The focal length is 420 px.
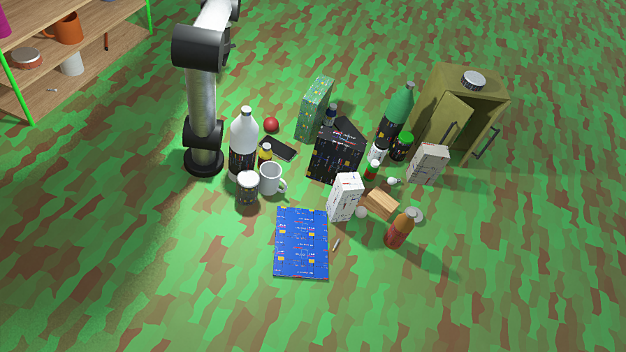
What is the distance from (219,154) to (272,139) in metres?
0.225

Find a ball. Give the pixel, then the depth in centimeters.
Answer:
(360, 211), 142.1 centimeters

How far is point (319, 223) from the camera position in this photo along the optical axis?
139.2 centimetres

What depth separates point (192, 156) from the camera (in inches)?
55.81

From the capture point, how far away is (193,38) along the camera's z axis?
100.7 centimetres

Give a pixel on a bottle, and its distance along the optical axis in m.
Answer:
(330, 115), 1.639 m

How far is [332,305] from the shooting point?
48.67 inches

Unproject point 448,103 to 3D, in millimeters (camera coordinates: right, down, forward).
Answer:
(494, -263, 1512)

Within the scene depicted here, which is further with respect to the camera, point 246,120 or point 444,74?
point 444,74

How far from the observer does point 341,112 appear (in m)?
1.773

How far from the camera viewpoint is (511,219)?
62.27 inches

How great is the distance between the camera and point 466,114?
1.481 metres

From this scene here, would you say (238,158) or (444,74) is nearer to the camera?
(238,158)

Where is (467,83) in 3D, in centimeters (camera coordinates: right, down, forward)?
(56.2, -33.8, 151.8)

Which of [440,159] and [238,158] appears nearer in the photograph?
[238,158]

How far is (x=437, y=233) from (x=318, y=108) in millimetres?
615

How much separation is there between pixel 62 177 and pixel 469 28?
2226 millimetres

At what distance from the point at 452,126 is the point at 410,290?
1.987 ft

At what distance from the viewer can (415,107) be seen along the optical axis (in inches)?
69.72

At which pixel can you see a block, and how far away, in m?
[381,203], 1.434 m
